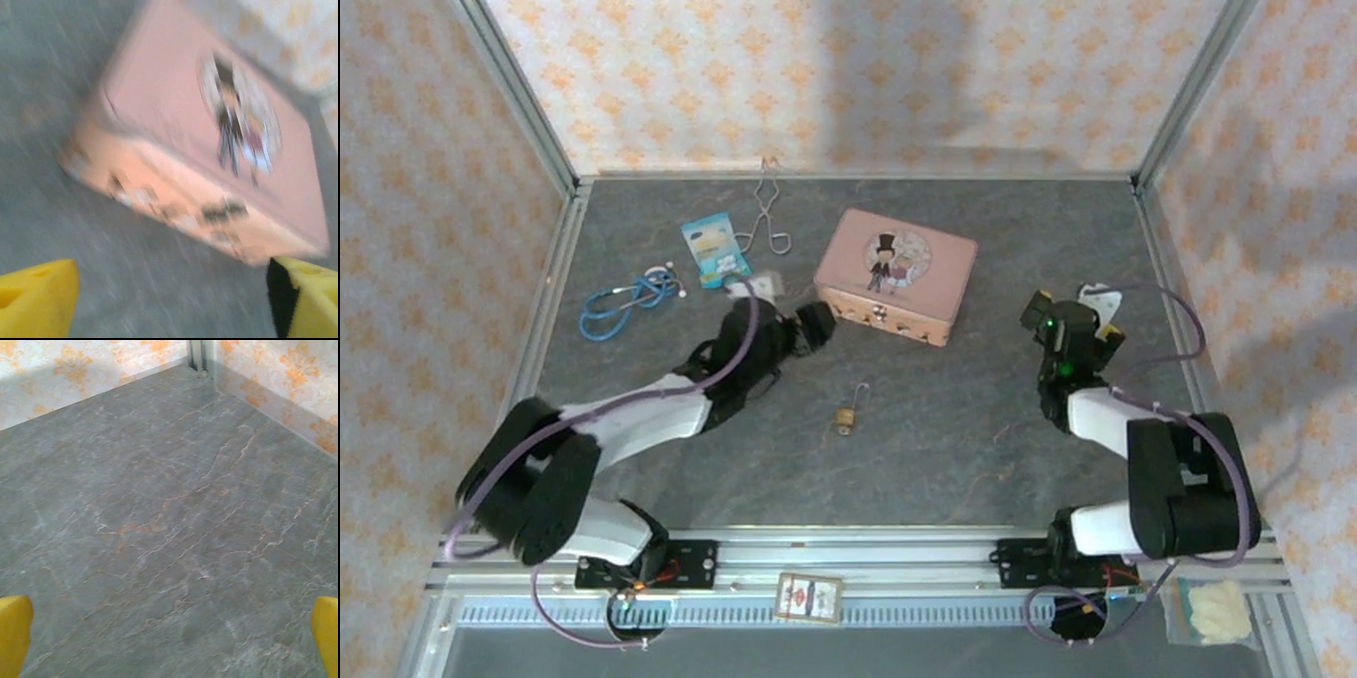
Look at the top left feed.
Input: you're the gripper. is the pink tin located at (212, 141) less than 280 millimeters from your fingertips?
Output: Yep
